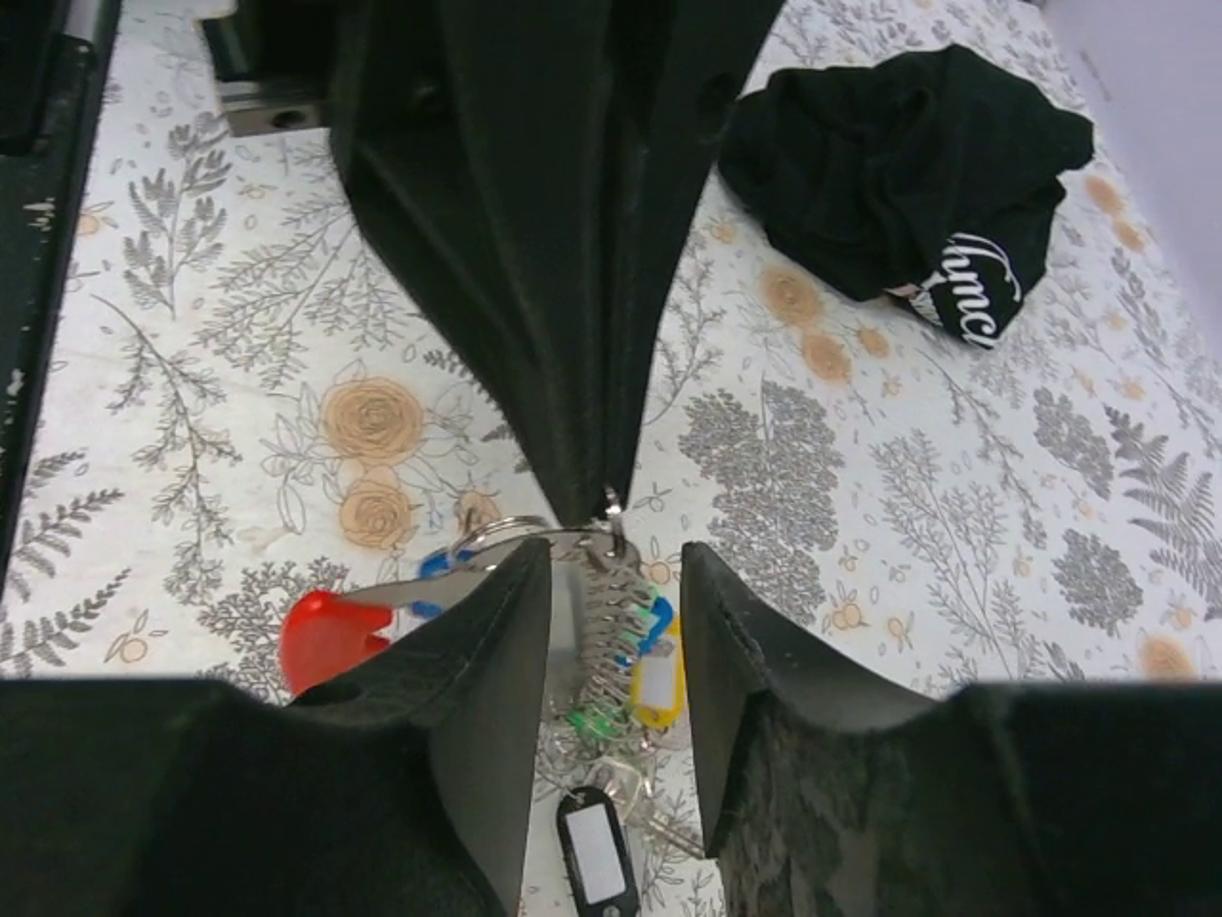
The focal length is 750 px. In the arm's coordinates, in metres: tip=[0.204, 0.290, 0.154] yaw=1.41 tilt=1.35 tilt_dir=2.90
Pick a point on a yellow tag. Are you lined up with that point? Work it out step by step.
Yellow tag: at (655, 696)
Where the gripper would land, going straight down: (486, 690)
Gap right in the image ≈ 0.067 m
Gap up in the image ≈ 0.002 m
Image right, in the arm's axes = (cos(yaw), sin(yaw)) = (cos(1.41), sin(1.41)) = (0.160, 0.987)
Image up, in the arm's axes = (-sin(yaw), cos(yaw)) = (-0.987, 0.160)
Move = gap right · image right + gap up · image up = 0.067 · (0.160, 0.987) + 0.002 · (-0.987, 0.160) = (0.009, 0.066) m
Goal = tip + move = (0.204, 0.290) + (0.009, 0.066) = (0.213, 0.356) m
Distance to move = √(0.009² + 0.066²) = 0.067 m
Lined up (within 0.02 m)? 0.067 ≥ 0.02, so no
